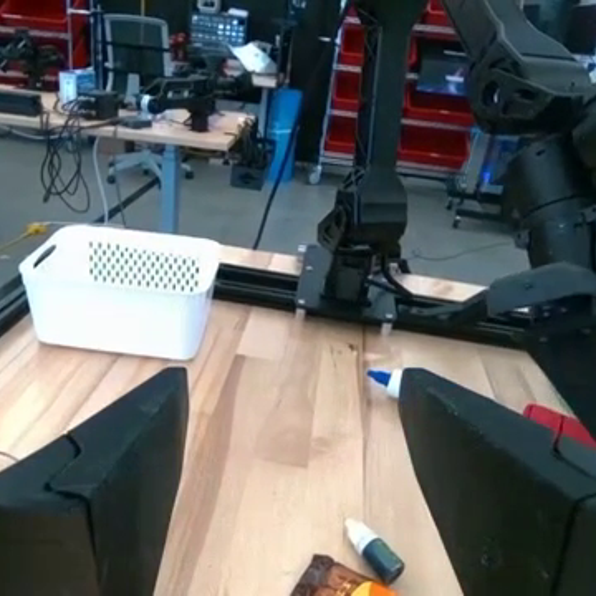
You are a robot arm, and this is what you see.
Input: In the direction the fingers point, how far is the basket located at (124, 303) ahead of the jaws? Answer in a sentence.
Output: In the gripper's forward direction, the gap from the tips to the basket located at (124, 303) measures 40.0 cm.
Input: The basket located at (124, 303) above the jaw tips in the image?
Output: Yes.
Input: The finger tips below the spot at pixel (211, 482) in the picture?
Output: No.
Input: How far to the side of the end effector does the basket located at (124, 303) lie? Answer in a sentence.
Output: The lateral shift required before the jaws line up with the basket located at (124, 303) is 13.4 cm to the left.
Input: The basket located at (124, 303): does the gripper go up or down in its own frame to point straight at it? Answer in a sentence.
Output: In the gripper's frame, pointing straight at the basket located at (124, 303) requires the gripper to move down.
